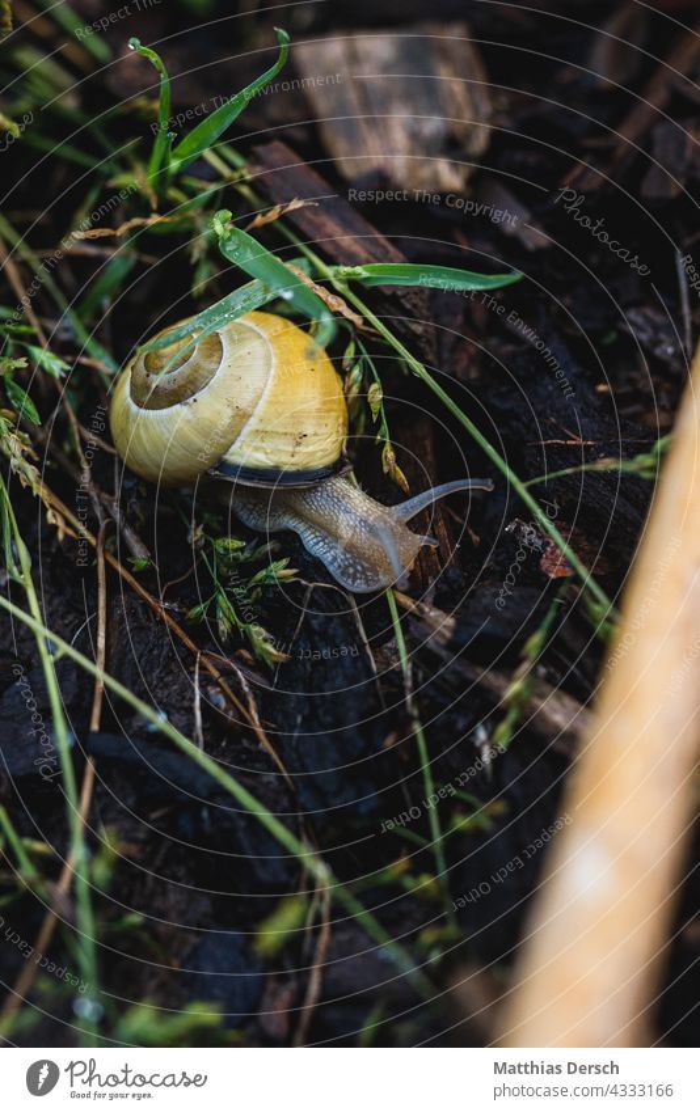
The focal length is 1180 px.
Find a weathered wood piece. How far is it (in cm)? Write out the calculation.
Position in the image: (400, 104)
Edges: (295, 62), (486, 138)
Size in pixels = √((486 - 295)² + (138 - 62)²) = 206 px
Actual size ≈ 2.2 cm
Distance = focal length × actual size / size in pixels = 1180 × 2.2 / 206 = 12.6 cm
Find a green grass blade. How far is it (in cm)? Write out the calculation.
Position in the image: (425, 277)
Edges: (336, 271), (518, 280)
Size in pixels = √((518 - 336)² + (280 - 271)²) = 182 px
Actual size ≈ 1.6 cm
Distance = focal length × actual size / size in pixels = 1180 × 1.6 / 182 = 10.4 cm
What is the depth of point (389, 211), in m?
0.117
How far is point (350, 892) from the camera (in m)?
0.096
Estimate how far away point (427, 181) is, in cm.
12.0
